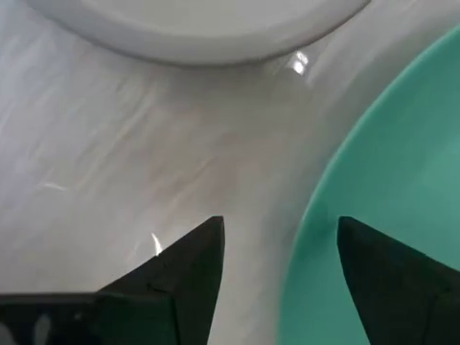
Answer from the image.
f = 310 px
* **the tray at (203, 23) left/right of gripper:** left
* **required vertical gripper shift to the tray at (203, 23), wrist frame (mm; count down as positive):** -68
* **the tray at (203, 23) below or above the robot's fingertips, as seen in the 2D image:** above
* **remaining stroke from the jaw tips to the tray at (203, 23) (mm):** 17
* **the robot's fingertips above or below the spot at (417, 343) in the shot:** above
